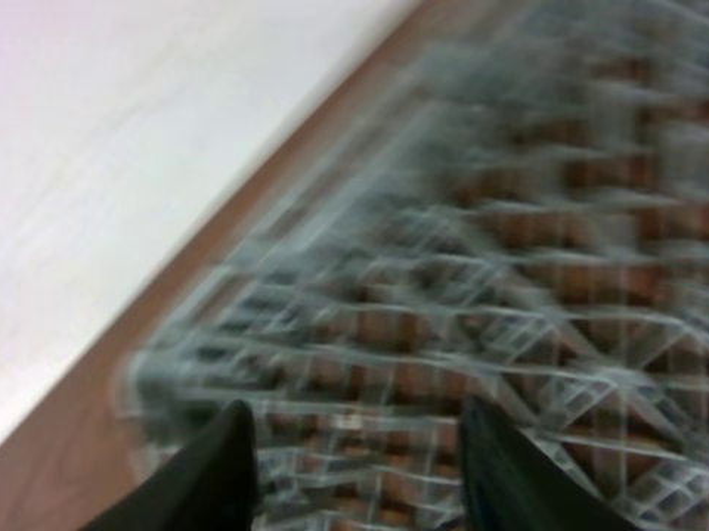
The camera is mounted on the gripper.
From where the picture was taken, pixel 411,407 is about 14 inches away.
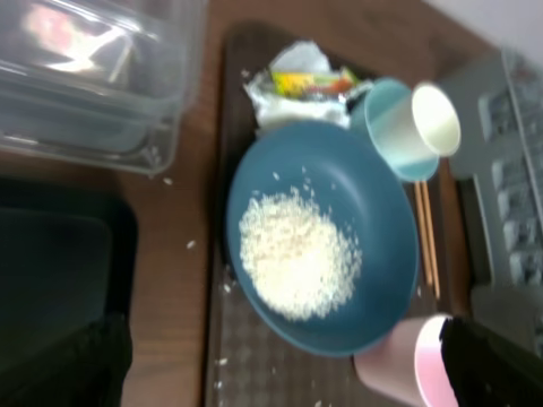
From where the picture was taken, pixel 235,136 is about 14 inches away.
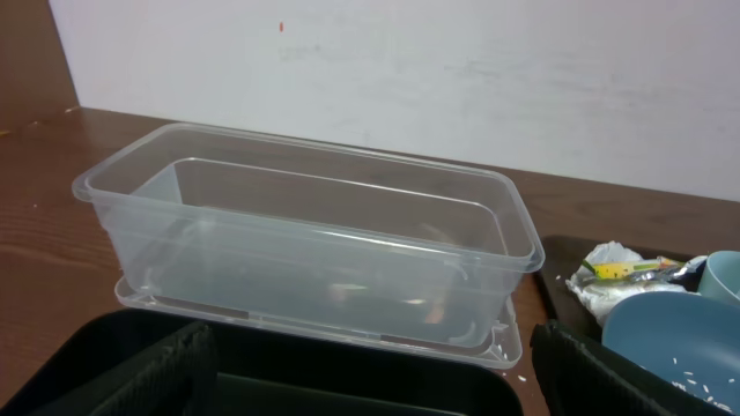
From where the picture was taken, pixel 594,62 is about 21 inches away.
